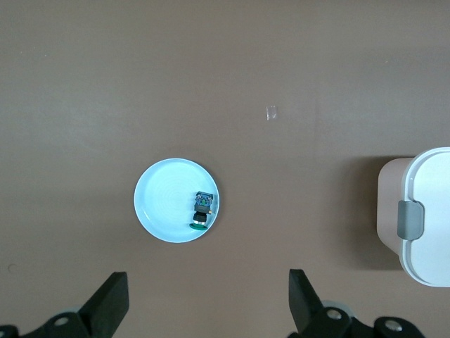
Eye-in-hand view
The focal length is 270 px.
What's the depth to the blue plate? Maybe 23.5in.
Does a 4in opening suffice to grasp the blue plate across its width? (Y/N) N.
